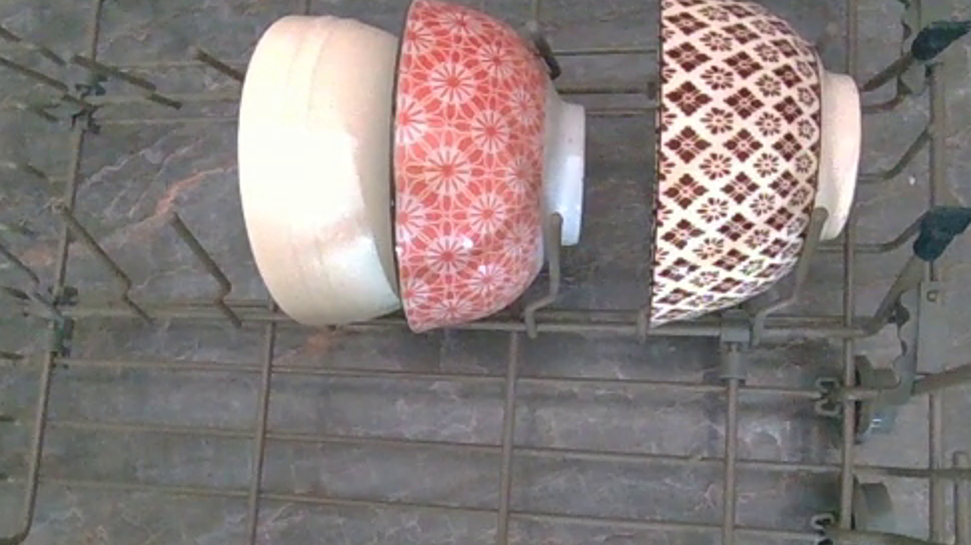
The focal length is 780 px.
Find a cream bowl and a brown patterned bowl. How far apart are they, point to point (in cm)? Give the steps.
Cream bowl: pixel (312, 164), depth ≈ 24.2 cm
Brown patterned bowl: pixel (736, 154), depth ≈ 21.4 cm
Offset in the image plane ≈ 12.3 cm
Depth offset = 24.2 - 21.4 = 2.8 cm
Distance = √(offset in the image plane² + depth offset²) = √(12.3² + 2.8²) = 12.6 cm
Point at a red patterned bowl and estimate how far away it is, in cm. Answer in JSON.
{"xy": [466, 164], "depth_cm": 22.7}
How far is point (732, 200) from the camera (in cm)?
21.7
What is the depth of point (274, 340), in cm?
34.2
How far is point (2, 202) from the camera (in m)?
0.413
